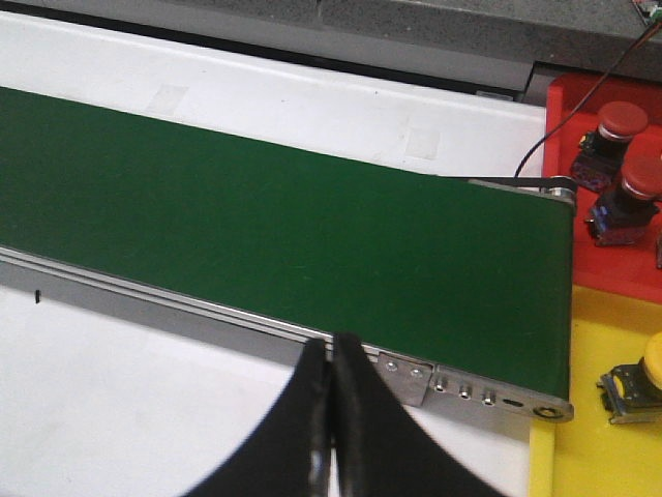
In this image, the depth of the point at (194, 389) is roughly 36.8 cm.
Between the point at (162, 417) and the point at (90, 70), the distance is 42.5 cm.
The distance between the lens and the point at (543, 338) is 31.1 cm.
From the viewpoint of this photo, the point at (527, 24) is 46.5 cm away.
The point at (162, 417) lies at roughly 35.6 cm from the camera.
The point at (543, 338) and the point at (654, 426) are 11.5 cm apart.
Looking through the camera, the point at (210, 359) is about 38.1 cm away.
